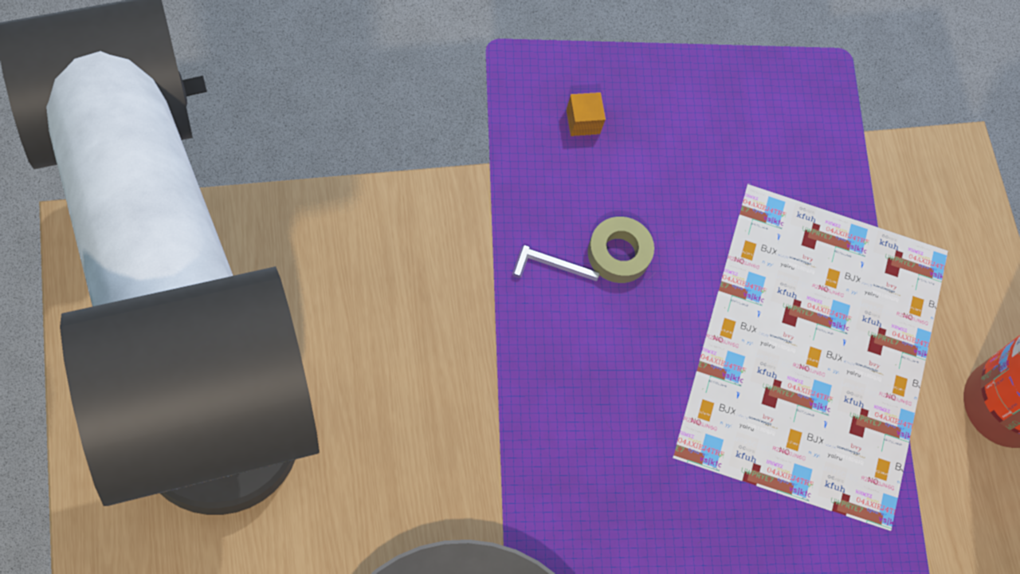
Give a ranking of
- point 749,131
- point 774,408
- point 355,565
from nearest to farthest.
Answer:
1. point 355,565
2. point 774,408
3. point 749,131

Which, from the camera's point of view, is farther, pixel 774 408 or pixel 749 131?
pixel 749 131

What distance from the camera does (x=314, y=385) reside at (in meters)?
1.276

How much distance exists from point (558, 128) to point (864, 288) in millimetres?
340

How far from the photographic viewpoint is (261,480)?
1203 mm

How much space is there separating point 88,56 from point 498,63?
527mm

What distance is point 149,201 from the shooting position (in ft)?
2.760

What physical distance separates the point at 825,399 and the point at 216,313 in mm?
747

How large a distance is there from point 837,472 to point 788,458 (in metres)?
0.048

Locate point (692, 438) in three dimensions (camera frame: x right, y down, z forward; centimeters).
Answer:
(16.9, 14.0, 129.6)

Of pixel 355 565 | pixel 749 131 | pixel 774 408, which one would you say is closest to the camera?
pixel 355 565

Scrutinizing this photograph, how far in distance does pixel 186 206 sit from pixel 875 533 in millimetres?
735

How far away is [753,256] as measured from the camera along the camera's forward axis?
54.07 inches

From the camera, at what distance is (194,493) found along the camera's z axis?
3.912ft

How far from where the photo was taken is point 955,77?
2.244 meters

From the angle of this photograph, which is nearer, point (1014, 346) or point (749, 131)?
point (1014, 346)

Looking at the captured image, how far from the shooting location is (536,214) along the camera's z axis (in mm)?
1364

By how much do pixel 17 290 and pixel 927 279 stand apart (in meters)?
1.224

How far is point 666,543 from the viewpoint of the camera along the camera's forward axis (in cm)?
125.7

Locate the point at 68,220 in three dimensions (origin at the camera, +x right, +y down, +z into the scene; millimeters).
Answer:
(-412, -62, 1309)

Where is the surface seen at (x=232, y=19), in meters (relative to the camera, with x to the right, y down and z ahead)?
(-0.423, -0.407, 2.135)

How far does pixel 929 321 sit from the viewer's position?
136.8 centimetres
